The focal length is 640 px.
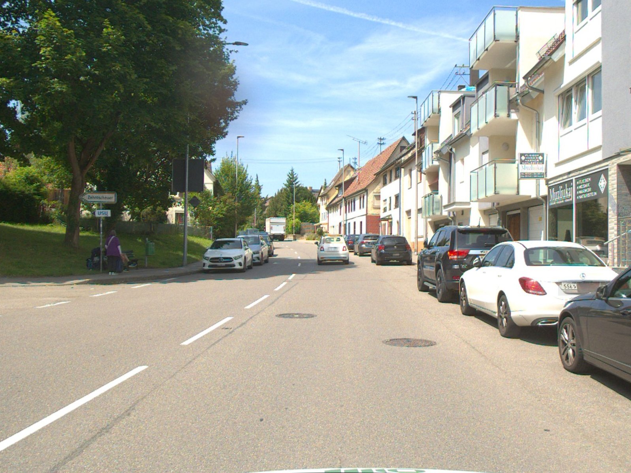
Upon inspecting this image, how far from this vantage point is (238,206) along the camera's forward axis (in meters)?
58.3

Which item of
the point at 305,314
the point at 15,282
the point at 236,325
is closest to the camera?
the point at 236,325

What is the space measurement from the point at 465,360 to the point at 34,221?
119 feet

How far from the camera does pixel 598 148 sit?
1639 cm

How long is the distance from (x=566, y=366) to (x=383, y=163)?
5604 centimetres

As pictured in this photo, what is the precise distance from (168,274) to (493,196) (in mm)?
12834

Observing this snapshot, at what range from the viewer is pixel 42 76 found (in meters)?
21.3

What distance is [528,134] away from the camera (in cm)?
2376

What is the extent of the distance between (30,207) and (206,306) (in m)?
28.7

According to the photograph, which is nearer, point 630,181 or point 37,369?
point 37,369

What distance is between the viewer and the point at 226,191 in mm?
59307

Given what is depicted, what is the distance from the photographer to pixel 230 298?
15994mm

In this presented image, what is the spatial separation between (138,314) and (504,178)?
15.6 meters

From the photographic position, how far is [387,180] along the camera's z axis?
56.7 m

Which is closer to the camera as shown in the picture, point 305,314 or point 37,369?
point 37,369

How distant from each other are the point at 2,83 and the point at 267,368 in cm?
1661

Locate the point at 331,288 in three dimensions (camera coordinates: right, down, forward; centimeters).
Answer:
(49, 149, 1929)

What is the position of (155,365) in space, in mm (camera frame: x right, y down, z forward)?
(-1878, 1454, 7597)

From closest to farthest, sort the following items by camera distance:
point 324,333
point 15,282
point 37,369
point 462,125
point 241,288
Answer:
point 37,369, point 324,333, point 241,288, point 15,282, point 462,125

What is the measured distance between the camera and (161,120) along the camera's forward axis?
25.7m

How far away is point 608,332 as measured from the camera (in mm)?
6235

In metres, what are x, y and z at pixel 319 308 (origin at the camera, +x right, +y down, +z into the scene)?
(0.10, 1.50, 13.99)

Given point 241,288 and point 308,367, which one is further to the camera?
point 241,288
